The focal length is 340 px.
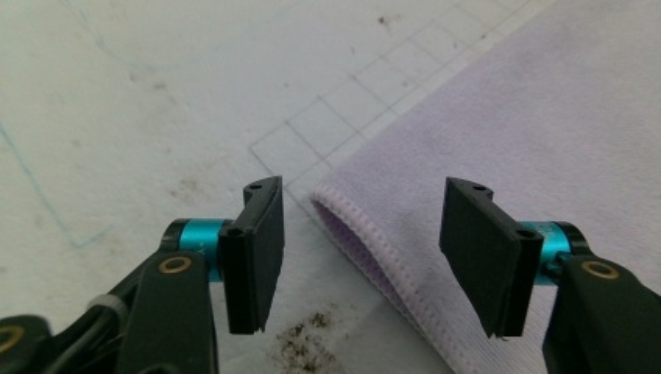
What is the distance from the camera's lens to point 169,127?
0.466 feet

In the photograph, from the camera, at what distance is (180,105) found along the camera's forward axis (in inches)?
5.79

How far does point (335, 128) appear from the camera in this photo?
0.144 metres

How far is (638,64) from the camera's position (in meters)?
0.168

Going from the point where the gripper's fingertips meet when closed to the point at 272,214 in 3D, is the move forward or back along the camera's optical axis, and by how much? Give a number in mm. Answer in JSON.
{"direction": "back", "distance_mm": 30}

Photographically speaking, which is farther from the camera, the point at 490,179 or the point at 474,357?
the point at 490,179

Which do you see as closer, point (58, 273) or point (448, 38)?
point (58, 273)

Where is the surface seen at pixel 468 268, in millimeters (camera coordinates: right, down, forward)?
(34, 20, 84)

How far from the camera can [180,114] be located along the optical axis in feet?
0.476

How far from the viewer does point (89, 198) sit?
0.127 meters

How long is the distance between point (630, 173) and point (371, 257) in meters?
0.108

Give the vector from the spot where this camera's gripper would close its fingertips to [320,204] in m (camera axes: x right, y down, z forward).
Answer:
(-0.013, -0.001, 0.002)

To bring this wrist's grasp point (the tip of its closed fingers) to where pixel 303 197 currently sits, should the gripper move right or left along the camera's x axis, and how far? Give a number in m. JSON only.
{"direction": "left", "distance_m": 0.020}

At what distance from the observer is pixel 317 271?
118 mm

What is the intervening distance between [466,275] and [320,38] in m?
0.133

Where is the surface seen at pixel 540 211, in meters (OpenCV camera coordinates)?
(0.073, 0.008, 0.117)

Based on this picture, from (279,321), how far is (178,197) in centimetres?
6.0

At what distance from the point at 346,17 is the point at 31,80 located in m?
0.150

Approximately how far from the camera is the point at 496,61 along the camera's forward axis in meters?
0.165

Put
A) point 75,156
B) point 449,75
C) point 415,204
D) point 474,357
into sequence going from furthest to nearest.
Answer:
point 449,75 > point 75,156 > point 415,204 > point 474,357

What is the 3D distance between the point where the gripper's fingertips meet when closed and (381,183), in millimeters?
12

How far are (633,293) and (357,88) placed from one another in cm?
12.2

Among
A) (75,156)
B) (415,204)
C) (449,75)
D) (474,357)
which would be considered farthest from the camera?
(449,75)

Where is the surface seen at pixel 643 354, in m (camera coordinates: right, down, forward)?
(0.046, 0.025, 0.050)

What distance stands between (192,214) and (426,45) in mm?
134

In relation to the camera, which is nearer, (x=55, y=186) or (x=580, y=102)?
(x=55, y=186)

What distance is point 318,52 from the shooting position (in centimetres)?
16.4
